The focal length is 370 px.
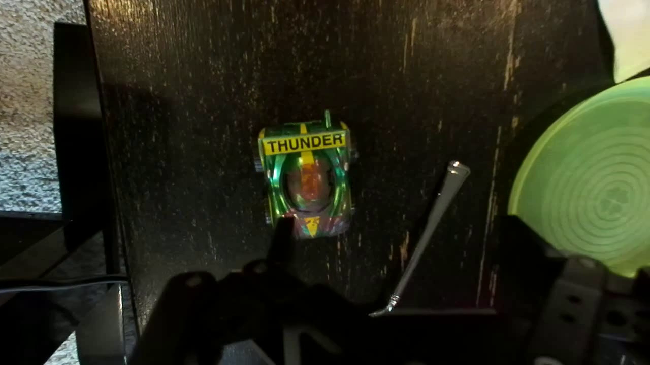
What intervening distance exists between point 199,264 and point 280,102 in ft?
0.431

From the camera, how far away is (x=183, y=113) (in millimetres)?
240

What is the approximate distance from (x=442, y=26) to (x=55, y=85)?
1.603 feet

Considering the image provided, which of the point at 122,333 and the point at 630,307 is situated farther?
the point at 122,333

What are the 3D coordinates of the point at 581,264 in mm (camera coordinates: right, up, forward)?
(78, -25, 114)

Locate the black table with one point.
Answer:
(203, 76)

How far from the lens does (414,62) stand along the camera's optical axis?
0.248m

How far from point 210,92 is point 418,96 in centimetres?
13.7

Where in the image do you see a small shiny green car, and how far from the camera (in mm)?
(308, 179), 220 mm

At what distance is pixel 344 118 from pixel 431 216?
9.8cm

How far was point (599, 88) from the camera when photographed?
26.8 cm

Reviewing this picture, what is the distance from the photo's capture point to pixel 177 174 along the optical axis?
250mm

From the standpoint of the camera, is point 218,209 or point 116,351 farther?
point 116,351

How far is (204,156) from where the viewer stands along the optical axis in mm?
249

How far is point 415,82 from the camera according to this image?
25.1 centimetres

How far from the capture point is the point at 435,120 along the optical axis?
26.0 centimetres

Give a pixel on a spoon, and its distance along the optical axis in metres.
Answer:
(428, 231), 0.281 metres

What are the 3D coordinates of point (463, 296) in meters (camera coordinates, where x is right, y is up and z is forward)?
(0.111, -0.091, 0.304)

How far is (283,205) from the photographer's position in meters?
0.225

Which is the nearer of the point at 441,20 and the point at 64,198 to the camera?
the point at 441,20
